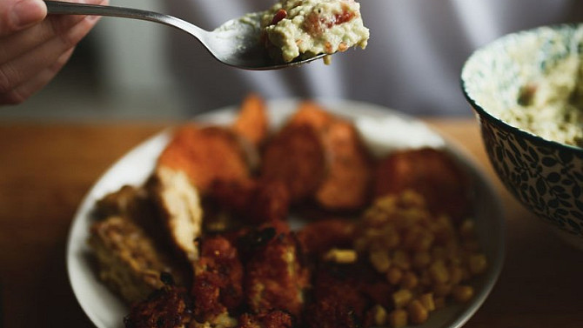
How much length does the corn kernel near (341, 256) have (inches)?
Around 0.7 inches.
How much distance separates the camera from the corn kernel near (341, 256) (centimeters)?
Around 41.8 centimeters.
